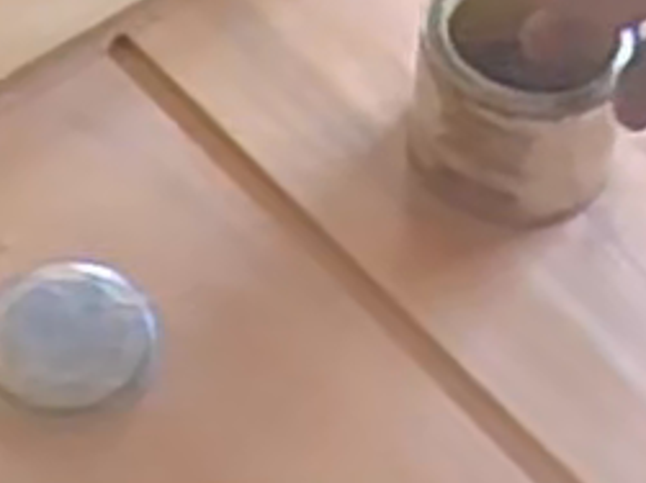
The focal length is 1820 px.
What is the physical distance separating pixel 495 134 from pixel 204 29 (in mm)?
143

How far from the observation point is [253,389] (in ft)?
1.940

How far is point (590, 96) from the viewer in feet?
1.951

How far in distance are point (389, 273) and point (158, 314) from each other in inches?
3.13

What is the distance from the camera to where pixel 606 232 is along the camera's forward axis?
63.3 centimetres

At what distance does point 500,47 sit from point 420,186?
0.196 ft

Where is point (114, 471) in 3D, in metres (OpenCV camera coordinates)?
(-0.066, 0.073, 0.573)

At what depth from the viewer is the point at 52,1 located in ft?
2.212

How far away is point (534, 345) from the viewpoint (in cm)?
60.3

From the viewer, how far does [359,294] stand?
24.13 inches

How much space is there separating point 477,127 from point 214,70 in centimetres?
12.2

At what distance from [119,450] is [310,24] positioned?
7.80 inches

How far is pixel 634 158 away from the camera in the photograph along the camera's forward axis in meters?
0.654

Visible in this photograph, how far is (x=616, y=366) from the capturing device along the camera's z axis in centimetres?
60.2

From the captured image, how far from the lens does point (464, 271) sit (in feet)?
2.032

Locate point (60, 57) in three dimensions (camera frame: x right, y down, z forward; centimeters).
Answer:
(-9.7, -6.8, 66.7)

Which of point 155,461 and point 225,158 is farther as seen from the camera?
point 225,158

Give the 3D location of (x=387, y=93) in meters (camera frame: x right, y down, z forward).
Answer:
(0.024, -0.054, 0.670)

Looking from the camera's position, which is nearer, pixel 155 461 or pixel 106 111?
pixel 155 461

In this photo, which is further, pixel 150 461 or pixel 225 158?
pixel 225 158

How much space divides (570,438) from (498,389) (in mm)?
27
